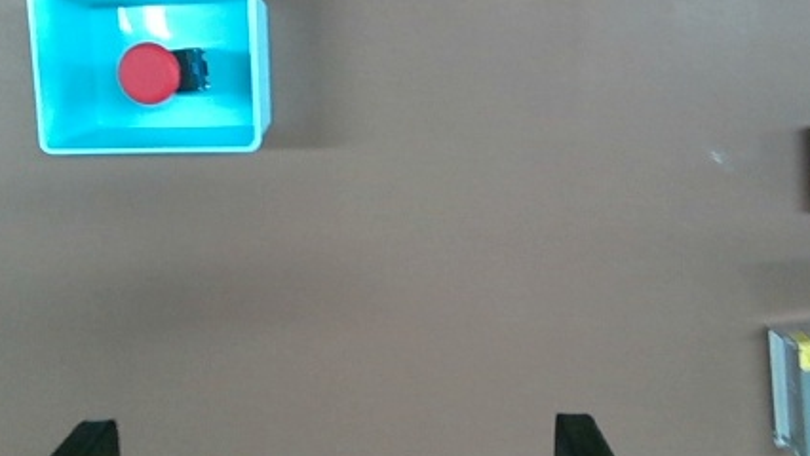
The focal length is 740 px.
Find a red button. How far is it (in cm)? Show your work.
Position in the image: (147, 71)
Edge pixels: (118, 73), (181, 73)
Apparent size = 181 - 118 = 63 px
Actual size: about 3.8 cm
Depth = focal length * actual size / apparent size = 740 * 3.8 / 63 = 44.6 cm
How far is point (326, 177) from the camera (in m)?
0.540
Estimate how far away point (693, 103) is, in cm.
52.3
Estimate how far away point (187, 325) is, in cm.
55.9
